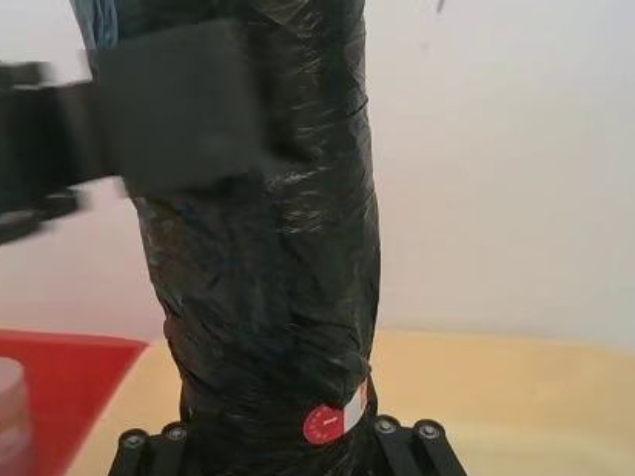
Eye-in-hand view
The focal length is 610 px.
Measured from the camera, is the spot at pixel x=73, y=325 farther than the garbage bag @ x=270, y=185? Yes
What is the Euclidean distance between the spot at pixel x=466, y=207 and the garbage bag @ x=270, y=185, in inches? Around 15.5 inches.
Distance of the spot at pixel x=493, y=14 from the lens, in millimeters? The depth is 427 millimeters.
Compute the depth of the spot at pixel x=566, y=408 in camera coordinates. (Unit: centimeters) Looks like 46.0 centimeters.
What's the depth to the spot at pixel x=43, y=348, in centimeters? About 44.0 centimeters from the camera.
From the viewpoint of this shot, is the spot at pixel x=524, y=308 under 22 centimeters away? No
